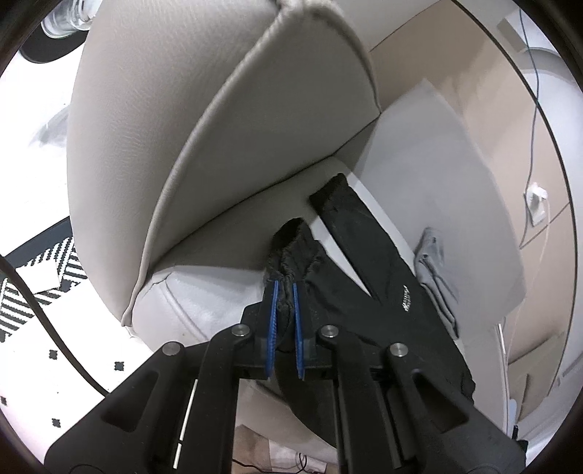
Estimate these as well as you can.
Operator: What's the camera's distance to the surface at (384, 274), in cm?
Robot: Approx. 37.4 cm.
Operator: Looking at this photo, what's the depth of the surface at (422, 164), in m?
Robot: Approx. 0.649 m.
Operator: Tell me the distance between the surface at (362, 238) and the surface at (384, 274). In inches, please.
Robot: Approx. 3.0 in.
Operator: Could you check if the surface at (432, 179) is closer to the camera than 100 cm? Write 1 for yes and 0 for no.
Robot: 1
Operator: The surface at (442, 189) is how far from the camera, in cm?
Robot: Approx. 65.4 cm.
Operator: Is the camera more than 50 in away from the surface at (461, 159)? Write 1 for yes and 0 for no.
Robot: 0
